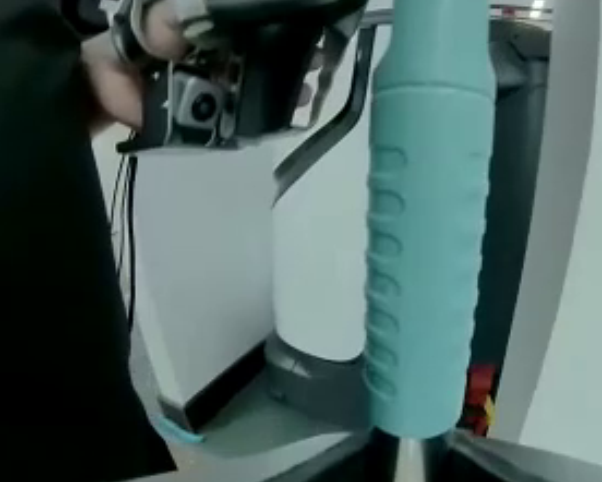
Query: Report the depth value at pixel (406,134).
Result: 2.9 in
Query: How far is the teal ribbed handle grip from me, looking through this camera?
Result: 2.8 in
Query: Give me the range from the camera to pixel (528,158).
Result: 19.9 in
